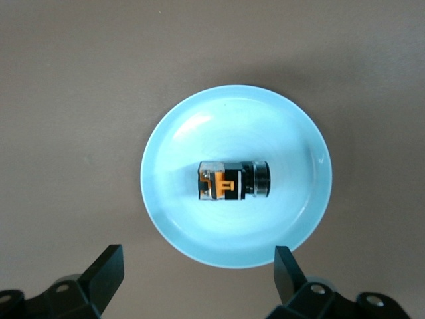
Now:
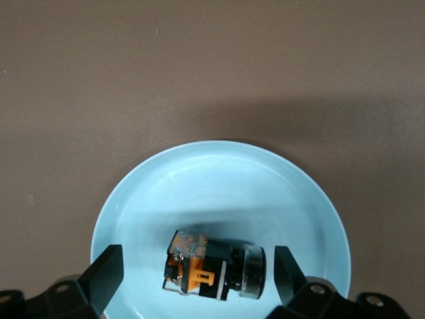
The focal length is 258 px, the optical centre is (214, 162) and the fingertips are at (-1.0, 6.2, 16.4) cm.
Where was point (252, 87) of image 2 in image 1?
[239, 42]
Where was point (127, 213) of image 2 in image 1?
[161, 157]
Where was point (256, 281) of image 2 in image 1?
[264, 182]
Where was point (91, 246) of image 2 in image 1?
[141, 184]
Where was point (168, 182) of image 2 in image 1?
[188, 127]
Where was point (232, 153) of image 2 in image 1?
[235, 95]
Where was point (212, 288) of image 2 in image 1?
[234, 192]
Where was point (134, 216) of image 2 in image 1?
[167, 158]
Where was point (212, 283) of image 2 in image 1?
[233, 188]
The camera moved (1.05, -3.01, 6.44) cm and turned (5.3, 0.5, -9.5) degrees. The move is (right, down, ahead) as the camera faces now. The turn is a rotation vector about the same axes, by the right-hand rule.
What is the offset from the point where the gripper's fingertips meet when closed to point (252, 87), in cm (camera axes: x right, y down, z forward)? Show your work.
In image 1: (239, 42)
Lens distortion: small
Corrected for the turn = (239, 42) rotated by (-5.3, -0.5, 9.5) degrees = (253, 75)
Parallax in y = 75 - 87 = -12 px
Pixels from centre = 75 - 162 = -87 px
Depth = (focal length * move down - pixels from centre * move ahead) / parallax = (258 * (-3.01) - (-87) * 6.44) / (-12) = (-776.58 - (-560.28)) / (-12) = -216.3 / (-12) = 18.0 cm
Right of the camera = (x - centre x) * depth / focal length = (252 - 214) * 18.0 / 258 = 2.7 cm
Down from the camera = (y - centre y) * depth / focal length = (87 - 162) * 18.0 / 258 = -5.2 cm
From the fingertips = (right, down, depth) - fingertips = (2.7, -5.2, 18.0) - (-1.0, 6.2, 16.4) = (3.7, -11.4, 1.6) cm
Would the fingertips close on that exact spot? no
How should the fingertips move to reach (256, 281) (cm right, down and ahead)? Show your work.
In image 1: (264, 182)
Lens distortion: small
Corrected for the turn = (264, 182) rotated by (-5.3, -0.5, 9.5) degrees = (256, 214)
Parallax in y = 214 - 281 = -67 px
Pixels from centre = 214 - 162 = 52 px
Depth = (focal length * move down - pixels from centre * move ahead) / parallax = (258 * (-3.01) - 52 * 6.44) / (-67) = (-776.58 - 334.88) / (-67) = -1111.46 / (-67) = 16.6 cm
Right of the camera = (x - centre x) * depth / focal length = (256 - 214) * 16.6 / 258 = 2.7 cm
Down from the camera = (y - centre y) * depth / focal length = (281 - 162) * 16.6 / 258 = 7.7 cm
From the fingertips = (right, down, depth) - fingertips = (2.7, 7.7, 16.6) - (-1.0, 6.2, 16.4) = (3.7, 1.5, 0.2) cm
Would the fingertips close on that exact spot? maybe
